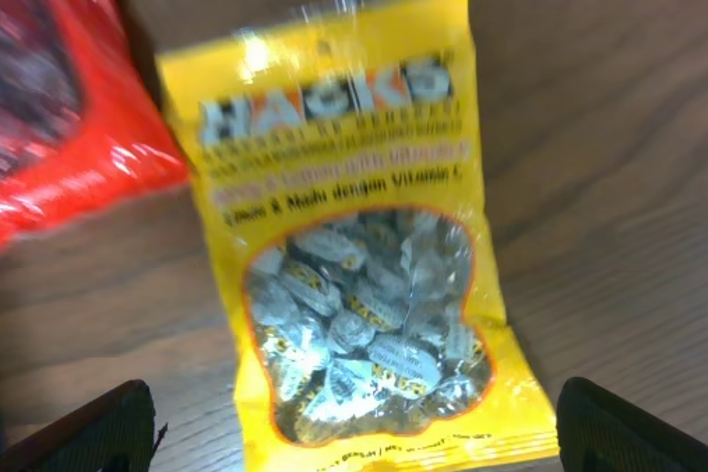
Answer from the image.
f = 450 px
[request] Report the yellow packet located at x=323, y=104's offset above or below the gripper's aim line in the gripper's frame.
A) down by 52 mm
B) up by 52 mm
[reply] B)
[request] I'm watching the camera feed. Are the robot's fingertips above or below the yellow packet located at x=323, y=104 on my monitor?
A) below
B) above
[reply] A)
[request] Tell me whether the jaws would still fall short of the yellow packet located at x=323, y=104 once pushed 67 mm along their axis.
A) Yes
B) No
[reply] A)
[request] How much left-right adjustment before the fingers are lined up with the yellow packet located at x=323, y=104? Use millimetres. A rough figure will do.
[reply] Left by 9 mm
